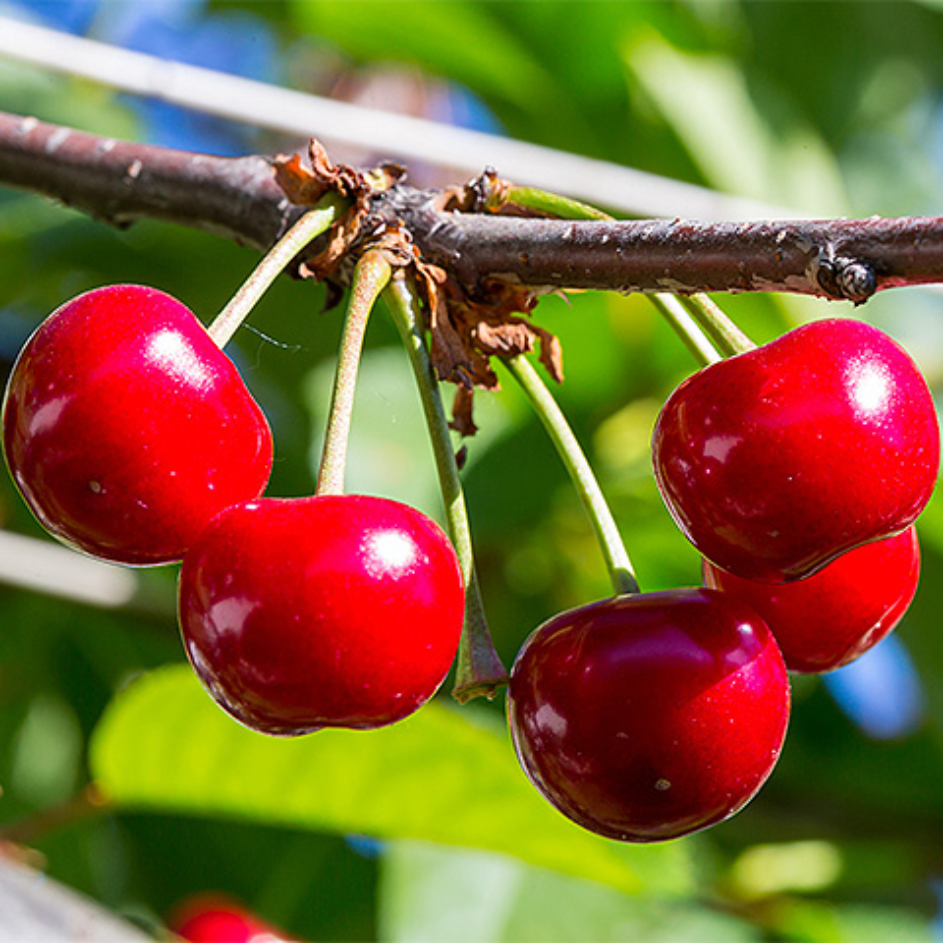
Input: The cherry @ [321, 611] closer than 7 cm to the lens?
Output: nope
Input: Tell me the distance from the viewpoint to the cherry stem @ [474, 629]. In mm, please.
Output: 168 mm
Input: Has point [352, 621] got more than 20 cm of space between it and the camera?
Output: nope
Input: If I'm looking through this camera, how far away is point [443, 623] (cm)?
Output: 15.6 cm
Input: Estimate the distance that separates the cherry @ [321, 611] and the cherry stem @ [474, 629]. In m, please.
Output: 0.019 m
